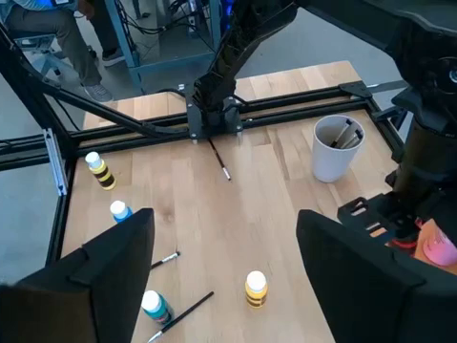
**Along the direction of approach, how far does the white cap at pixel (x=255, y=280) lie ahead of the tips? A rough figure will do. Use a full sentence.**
The approach depth from the fingertips to the white cap at pixel (x=255, y=280) is about 10 in.

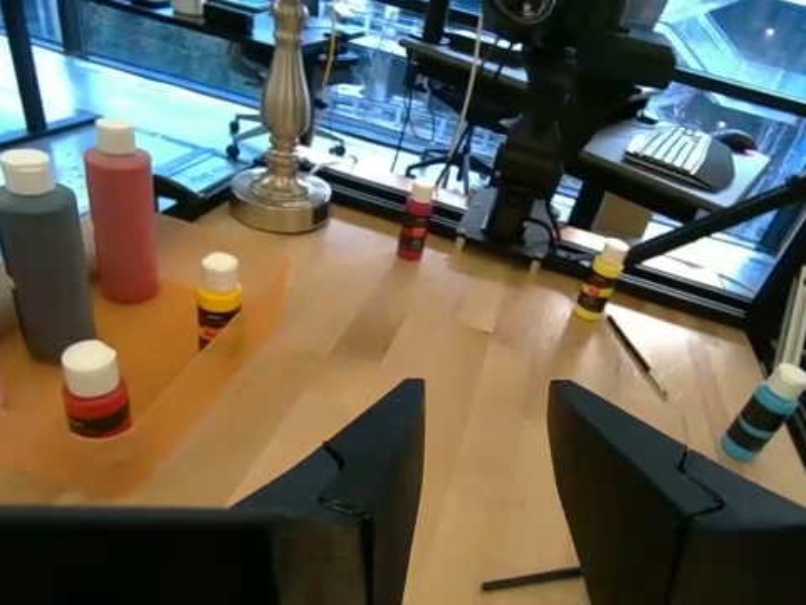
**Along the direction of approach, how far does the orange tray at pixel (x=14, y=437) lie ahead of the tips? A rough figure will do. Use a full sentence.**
The approach depth from the fingertips to the orange tray at pixel (x=14, y=437) is about 7 in.

